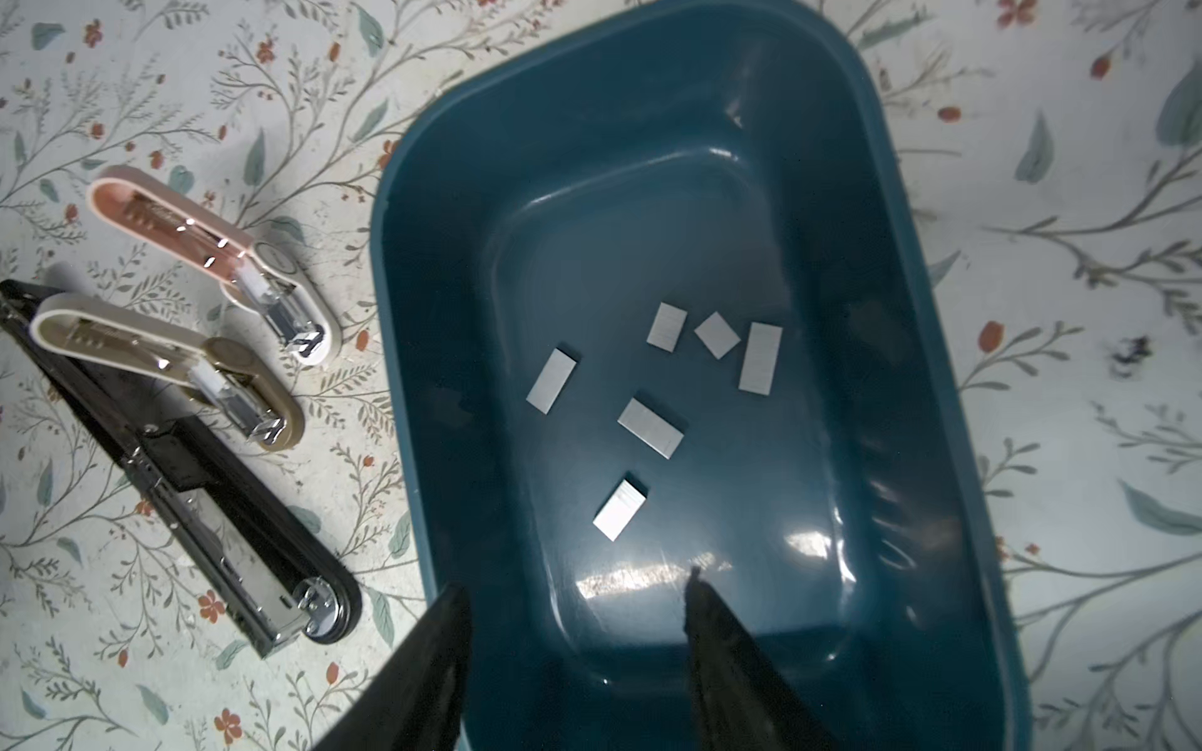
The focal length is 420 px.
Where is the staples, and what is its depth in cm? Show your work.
Position in the image: (650, 427)
Edge pixels: (625, 409), (676, 447)
Size in the image = sqrt((676 - 625)**2 + (447 - 409)**2) = 64 px
Actual size ~ 2.7 cm
Depth = focal length * actual size / size in the image = 420 * 2.7 / 64 = 17.7 cm
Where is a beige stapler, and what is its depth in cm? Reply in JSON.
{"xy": [169, 363], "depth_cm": 21.9}
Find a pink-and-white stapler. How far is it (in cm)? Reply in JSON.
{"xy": [215, 254], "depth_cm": 21.2}
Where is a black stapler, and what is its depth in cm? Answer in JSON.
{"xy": [215, 514], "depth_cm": 21.9}
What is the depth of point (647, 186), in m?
0.189
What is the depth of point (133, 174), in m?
0.184
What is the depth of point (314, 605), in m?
0.215
